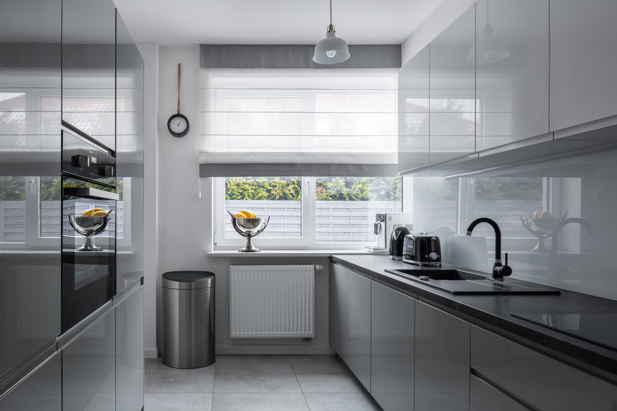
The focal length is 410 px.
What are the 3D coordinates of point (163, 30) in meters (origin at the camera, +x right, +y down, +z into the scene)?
(-1.12, -1.36, 3.21)

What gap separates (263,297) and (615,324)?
263 centimetres

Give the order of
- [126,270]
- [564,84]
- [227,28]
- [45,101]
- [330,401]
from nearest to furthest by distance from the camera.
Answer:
1. [45,101]
2. [564,84]
3. [126,270]
4. [330,401]
5. [227,28]

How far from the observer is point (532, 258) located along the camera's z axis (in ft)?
6.50

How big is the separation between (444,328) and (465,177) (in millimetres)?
1225

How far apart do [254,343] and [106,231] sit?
222 cm

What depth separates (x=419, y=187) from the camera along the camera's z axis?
334 cm

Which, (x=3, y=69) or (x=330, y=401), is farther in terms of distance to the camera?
(x=330, y=401)

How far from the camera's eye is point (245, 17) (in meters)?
3.03

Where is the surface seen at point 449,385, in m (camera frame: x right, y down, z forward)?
(0.55, 0.70, 1.61)

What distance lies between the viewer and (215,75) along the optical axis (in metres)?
3.55

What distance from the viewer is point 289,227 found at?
371 cm

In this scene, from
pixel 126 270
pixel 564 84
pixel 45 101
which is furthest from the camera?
pixel 126 270

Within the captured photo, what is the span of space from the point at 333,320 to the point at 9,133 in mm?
2881

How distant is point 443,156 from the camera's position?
2.24m

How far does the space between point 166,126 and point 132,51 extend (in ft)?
4.88

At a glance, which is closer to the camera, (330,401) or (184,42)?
(330,401)

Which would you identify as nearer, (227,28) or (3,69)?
(3,69)

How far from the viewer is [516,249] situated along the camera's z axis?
6.89 feet

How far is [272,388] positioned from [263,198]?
157 centimetres

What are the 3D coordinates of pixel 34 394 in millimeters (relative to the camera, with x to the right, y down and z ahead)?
(-708, 489, 1070)

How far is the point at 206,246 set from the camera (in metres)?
3.54

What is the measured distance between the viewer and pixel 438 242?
8.75 feet
